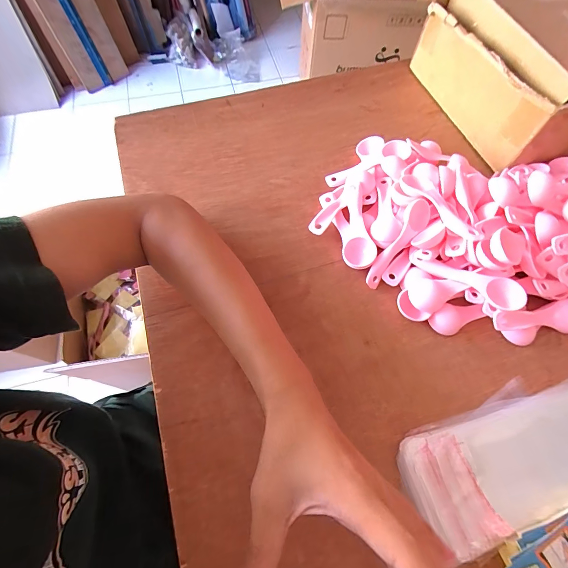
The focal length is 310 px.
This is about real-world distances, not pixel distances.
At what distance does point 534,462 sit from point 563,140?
1.304 ft

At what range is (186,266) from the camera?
0.291 meters

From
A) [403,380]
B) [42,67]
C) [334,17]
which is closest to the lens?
[403,380]

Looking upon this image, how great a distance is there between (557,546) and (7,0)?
3.028 meters

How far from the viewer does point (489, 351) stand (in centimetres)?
33.6

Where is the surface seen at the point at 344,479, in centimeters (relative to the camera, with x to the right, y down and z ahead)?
(3.7, 11.9, 19.0)

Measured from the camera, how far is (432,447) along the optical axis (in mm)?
279

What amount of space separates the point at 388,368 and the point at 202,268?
0.213 metres

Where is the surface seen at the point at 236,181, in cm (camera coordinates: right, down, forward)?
(-6.5, -14.1, 43.3)

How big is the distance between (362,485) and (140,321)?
870 millimetres

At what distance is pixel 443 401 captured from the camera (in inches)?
12.22

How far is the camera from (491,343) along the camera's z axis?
0.339 meters

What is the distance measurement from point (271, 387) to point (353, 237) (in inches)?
8.24

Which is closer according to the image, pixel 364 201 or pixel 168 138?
pixel 364 201

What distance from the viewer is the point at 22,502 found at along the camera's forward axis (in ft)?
0.688

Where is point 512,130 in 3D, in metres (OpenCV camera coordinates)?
(0.293, -0.196, 0.402)

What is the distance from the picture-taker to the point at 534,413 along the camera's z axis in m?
0.296

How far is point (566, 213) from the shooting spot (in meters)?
0.348

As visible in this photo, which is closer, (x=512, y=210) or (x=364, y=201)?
(x=512, y=210)

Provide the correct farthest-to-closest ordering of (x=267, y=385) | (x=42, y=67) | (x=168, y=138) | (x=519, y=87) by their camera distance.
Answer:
(x=42, y=67) → (x=168, y=138) → (x=519, y=87) → (x=267, y=385)

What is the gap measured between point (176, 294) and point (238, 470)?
0.193m

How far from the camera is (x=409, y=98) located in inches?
20.51

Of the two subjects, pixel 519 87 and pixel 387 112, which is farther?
pixel 387 112
